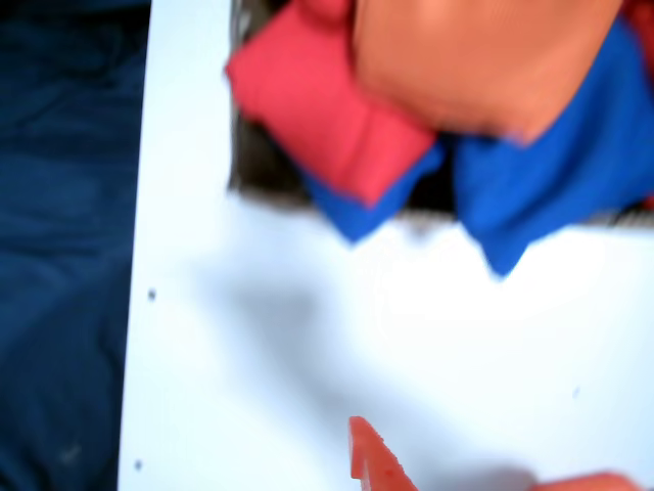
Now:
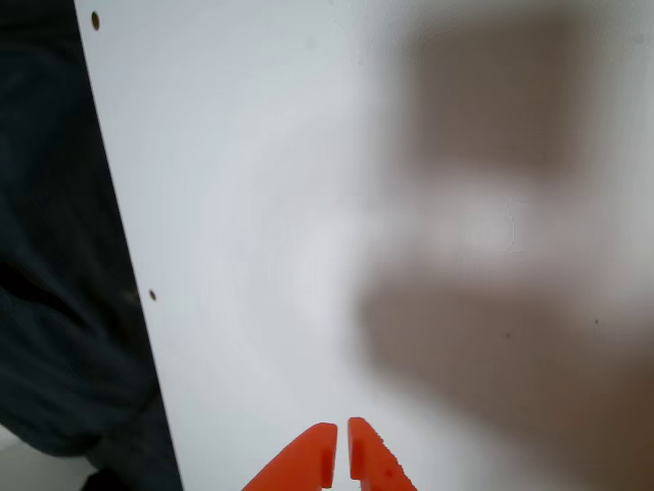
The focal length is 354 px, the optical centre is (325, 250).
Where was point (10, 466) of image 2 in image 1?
out of view
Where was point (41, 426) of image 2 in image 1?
out of view
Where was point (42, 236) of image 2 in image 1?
[17, 368]
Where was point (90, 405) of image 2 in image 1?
out of view
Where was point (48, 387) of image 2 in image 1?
out of view
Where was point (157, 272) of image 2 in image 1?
[179, 402]
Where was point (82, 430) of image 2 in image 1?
out of view
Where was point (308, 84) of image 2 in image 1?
[310, 327]
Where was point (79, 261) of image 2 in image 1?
[48, 387]
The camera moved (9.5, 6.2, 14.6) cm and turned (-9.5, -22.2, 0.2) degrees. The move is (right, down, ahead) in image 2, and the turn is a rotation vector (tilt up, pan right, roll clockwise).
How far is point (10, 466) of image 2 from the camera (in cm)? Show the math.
Same point in image 1: out of view, so can't triangulate
Depth by eye ≈ 63.8 cm
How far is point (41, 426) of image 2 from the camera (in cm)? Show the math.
Same point in image 1: out of view, so can't triangulate
Depth by eye ≈ 43.7 cm
